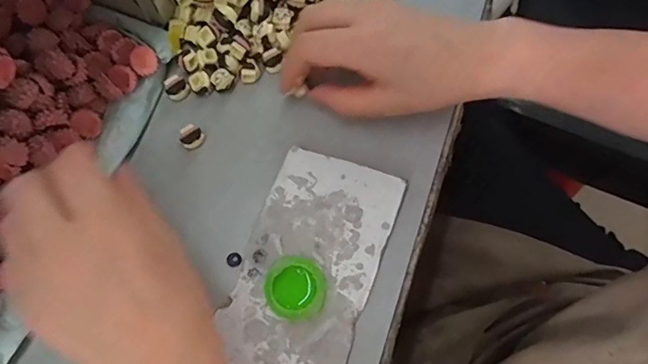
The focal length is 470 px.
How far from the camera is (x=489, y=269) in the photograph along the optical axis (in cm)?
48.8

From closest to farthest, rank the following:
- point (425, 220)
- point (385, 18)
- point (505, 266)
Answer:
point (385, 18) < point (425, 220) < point (505, 266)

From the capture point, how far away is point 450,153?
1.138ft

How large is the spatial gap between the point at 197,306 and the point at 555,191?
438mm

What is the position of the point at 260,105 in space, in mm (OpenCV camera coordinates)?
(-48, -58, 355)

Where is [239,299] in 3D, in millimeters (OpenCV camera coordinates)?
(-54, 76, 302)

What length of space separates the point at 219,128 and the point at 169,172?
49 mm

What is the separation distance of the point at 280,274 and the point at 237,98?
136 mm

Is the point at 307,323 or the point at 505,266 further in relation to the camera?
the point at 505,266

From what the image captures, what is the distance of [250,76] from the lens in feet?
1.117

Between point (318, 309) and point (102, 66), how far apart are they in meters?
0.224

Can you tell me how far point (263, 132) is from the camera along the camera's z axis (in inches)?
14.02

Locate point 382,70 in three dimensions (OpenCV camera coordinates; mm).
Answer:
(36, -69, 290)

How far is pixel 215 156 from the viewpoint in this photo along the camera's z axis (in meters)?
0.342

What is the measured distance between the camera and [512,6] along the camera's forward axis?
1.245 feet

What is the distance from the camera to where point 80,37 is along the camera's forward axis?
1.083ft

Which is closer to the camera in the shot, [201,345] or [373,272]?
[201,345]

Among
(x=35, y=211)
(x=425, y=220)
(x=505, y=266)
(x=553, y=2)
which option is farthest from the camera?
(x=553, y=2)

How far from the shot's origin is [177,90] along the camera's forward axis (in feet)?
1.115

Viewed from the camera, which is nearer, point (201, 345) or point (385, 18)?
point (201, 345)

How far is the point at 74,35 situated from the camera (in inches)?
12.81

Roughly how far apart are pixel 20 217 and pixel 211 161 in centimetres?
13.4
